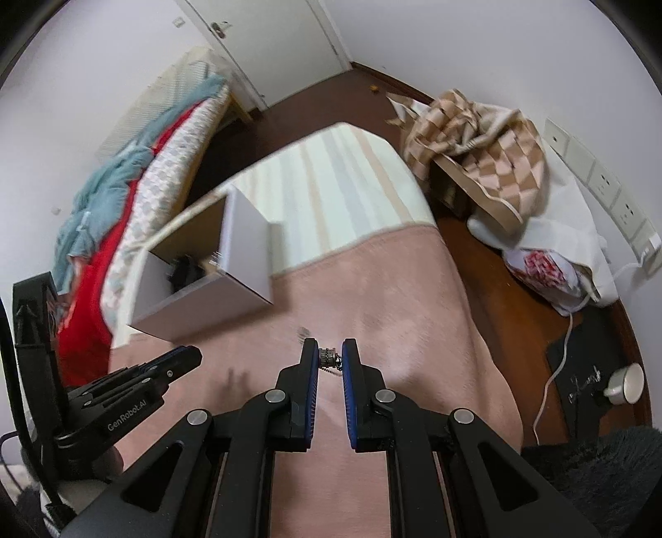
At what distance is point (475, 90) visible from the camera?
1.882 feet

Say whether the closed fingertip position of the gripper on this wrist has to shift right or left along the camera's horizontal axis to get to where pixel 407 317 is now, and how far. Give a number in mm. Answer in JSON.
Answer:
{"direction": "right", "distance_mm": 58}

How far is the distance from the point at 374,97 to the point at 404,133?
879mm

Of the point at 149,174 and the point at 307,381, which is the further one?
the point at 149,174

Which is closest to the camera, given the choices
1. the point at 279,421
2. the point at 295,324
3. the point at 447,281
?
the point at 279,421

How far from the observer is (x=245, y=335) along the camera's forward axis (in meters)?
0.240

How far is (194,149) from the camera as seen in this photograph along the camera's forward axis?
0.863 meters

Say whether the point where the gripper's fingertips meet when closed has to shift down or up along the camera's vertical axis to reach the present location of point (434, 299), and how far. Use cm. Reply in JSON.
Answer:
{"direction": "up", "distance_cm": 2.2}

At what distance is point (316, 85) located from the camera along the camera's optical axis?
5.711ft

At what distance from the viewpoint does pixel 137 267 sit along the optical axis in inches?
17.56

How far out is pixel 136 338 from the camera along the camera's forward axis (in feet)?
1.064

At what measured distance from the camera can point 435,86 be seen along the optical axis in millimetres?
808

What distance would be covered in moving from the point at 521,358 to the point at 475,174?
0.447 m

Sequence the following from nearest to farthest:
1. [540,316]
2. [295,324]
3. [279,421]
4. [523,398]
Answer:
[279,421], [295,324], [523,398], [540,316]

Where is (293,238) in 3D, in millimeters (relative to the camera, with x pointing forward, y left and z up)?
(274, 40, 46)

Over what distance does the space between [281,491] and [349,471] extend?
0.210 ft

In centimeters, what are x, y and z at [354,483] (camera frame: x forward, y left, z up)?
(14.1, -1.8, -14.8)

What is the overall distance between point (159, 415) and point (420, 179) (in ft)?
2.298

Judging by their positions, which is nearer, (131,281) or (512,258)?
(131,281)

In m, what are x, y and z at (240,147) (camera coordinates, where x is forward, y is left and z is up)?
(1.608, 0.657, 0.980)

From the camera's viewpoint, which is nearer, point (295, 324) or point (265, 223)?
point (295, 324)

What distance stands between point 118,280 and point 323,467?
0.587 meters

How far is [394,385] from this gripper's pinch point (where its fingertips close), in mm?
70

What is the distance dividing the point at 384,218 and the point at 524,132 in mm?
511

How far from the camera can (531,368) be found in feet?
1.409

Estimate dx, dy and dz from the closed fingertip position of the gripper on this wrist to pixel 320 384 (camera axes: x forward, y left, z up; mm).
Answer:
(60, 8, -45)

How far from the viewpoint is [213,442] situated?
0.058 m
